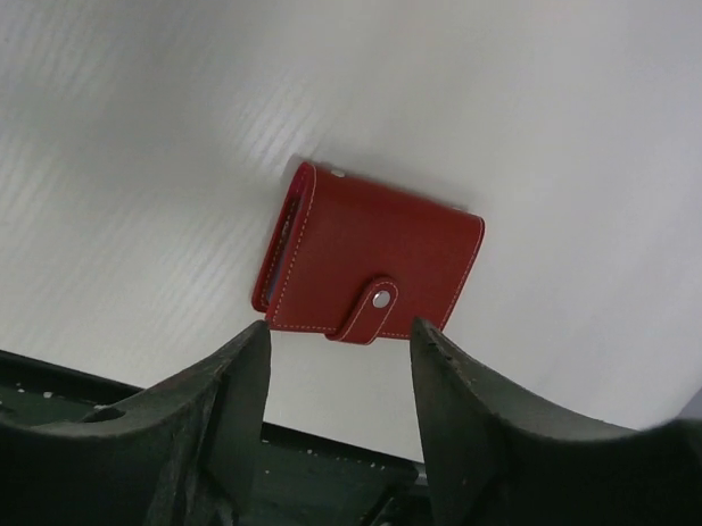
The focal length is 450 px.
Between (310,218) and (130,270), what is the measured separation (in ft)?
0.26

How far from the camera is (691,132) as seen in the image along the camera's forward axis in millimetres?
293

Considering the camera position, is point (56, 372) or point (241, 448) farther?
point (56, 372)

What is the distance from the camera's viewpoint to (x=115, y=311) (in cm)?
19.0

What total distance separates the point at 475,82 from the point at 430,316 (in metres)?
0.12

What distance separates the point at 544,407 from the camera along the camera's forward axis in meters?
0.08

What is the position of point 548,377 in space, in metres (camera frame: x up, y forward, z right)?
(-0.091, 0.348, 0.156)

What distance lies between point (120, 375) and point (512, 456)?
0.19 m

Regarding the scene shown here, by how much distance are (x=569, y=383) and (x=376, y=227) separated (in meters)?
0.26

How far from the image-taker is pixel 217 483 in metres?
0.09

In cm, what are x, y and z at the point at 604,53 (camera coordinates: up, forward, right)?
(11.2, 23.7, 13.6)

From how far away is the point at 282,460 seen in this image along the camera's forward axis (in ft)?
0.87

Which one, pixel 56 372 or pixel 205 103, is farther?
pixel 56 372

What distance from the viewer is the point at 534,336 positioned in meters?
0.32

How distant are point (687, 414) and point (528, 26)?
0.50 metres

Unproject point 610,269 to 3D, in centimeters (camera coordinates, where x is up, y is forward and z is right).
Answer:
(-0.5, 32.0, 18.8)

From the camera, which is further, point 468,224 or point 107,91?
point 468,224

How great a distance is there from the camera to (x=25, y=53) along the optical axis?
0.471 feet

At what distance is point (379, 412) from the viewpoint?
0.934 feet

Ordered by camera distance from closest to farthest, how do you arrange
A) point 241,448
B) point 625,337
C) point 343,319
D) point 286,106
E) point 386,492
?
1. point 241,448
2. point 286,106
3. point 343,319
4. point 386,492
5. point 625,337

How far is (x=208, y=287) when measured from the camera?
20.2 centimetres

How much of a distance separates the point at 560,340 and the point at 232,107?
28.3 cm

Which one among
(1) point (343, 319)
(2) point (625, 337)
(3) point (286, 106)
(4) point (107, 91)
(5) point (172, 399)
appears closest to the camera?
(5) point (172, 399)
